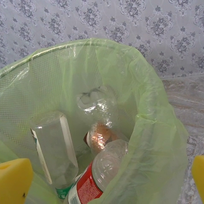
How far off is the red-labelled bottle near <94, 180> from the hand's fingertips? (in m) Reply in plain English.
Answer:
The separation between the fingertips and the red-labelled bottle near <94, 180> measures 0.116 m.
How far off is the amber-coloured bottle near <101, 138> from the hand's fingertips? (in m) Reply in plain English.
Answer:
The separation between the fingertips and the amber-coloured bottle near <101, 138> measures 0.248 m.
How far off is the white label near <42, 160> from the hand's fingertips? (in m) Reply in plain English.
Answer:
The separation between the fingertips and the white label near <42, 160> measures 0.248 m.
